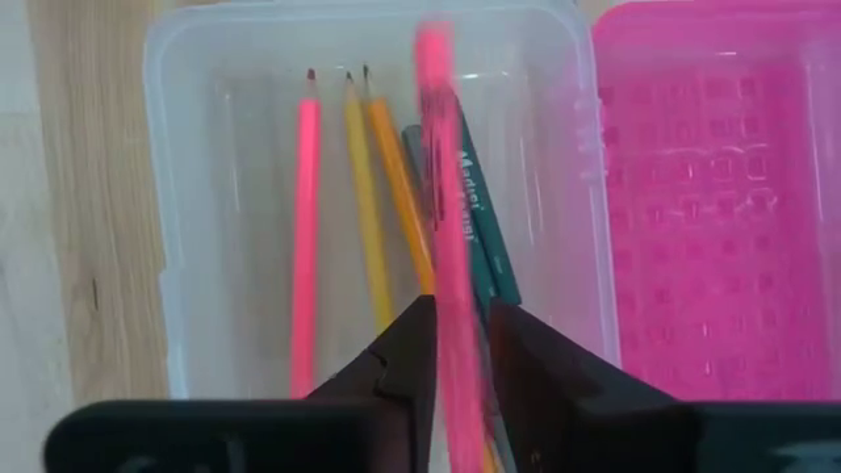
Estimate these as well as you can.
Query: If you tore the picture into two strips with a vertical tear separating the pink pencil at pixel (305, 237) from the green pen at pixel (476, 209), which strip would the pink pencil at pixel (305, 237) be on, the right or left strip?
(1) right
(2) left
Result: 2
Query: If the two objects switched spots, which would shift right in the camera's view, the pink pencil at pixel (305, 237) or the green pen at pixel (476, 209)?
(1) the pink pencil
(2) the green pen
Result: 1
